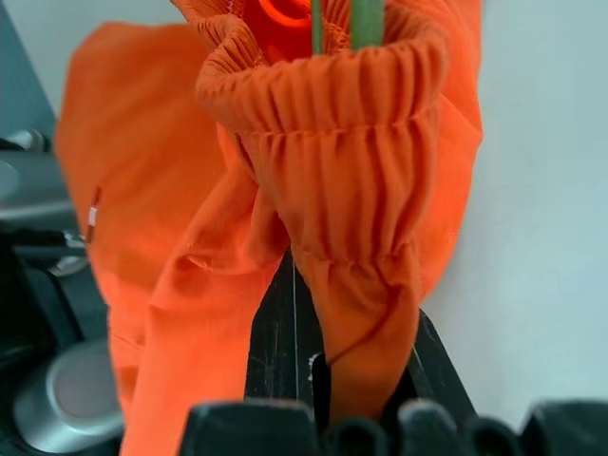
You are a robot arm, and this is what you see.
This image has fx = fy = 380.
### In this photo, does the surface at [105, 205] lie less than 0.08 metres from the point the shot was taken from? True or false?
False.

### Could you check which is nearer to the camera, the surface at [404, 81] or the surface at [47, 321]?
Of the surface at [404, 81] and the surface at [47, 321], the lower depth value goes to the surface at [404, 81].

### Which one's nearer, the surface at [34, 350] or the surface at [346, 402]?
Of the surface at [34, 350] and the surface at [346, 402], the shallower in depth is the surface at [346, 402].

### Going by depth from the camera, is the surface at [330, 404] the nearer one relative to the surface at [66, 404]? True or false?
True.

